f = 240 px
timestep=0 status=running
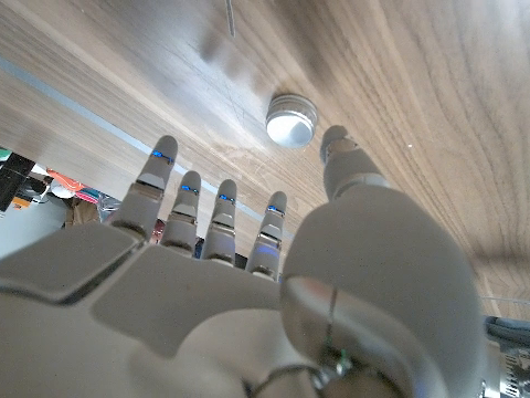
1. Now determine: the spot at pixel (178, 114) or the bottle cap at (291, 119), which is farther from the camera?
The farther one is the spot at pixel (178, 114).
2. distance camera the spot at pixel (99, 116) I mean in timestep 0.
Roughly 24.4 cm.
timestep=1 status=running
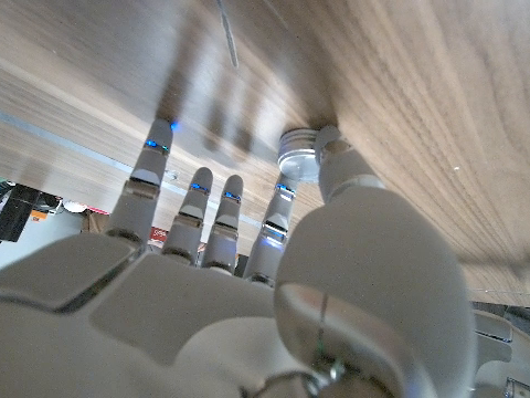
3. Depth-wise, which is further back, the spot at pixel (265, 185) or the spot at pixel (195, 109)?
The spot at pixel (265, 185) lies farther out.
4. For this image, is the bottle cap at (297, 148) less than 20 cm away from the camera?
yep
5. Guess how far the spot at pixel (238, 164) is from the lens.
Approximately 17.1 cm.
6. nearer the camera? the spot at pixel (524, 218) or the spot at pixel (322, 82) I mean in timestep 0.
The closer one is the spot at pixel (322, 82).
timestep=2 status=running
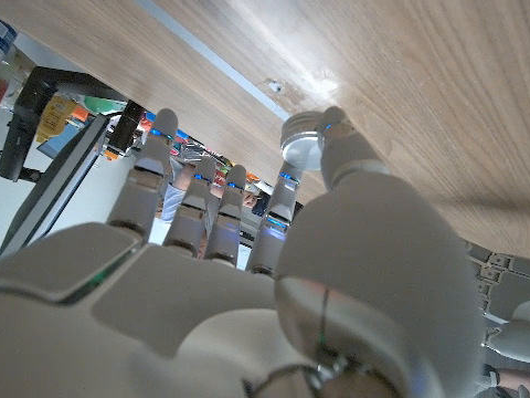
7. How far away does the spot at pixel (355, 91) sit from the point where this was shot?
Somewhere near 25.5 cm.
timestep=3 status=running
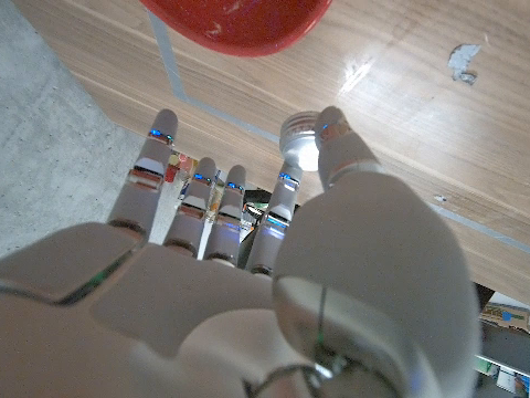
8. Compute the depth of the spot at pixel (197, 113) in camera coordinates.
Somewhere near 40.1 cm.
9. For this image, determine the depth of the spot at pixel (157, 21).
Its depth is about 26.2 cm.
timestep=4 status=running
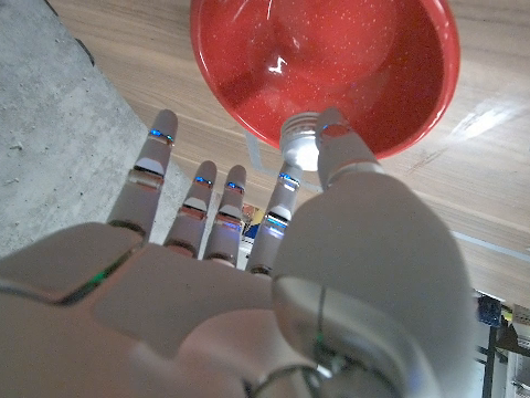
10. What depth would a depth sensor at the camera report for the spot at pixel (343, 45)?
Close to 18.2 cm.
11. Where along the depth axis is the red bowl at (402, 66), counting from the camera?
Looks like 16.8 cm.
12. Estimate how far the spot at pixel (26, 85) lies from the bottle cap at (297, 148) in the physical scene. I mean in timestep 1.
Best guess: 14.8 cm.
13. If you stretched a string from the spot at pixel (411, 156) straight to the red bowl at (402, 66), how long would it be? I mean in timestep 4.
About 11.8 cm.
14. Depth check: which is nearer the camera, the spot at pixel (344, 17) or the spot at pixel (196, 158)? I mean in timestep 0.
It's the spot at pixel (344, 17).
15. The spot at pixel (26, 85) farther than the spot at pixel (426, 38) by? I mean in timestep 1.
Depth difference is 5.3 cm.
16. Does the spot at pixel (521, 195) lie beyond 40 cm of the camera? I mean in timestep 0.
nope
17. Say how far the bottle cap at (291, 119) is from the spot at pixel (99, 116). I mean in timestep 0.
Roughly 19.8 cm.
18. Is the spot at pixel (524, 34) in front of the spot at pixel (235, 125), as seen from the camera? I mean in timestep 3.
yep
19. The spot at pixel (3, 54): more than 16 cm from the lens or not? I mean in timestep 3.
yep
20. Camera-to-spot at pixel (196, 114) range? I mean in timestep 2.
Its depth is about 42.4 cm.
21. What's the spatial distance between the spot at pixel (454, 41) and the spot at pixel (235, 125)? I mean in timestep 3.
28.1 cm
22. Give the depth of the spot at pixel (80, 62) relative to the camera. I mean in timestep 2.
Depth: 40.0 cm.
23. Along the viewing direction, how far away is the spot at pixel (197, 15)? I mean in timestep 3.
That's 18.4 cm.
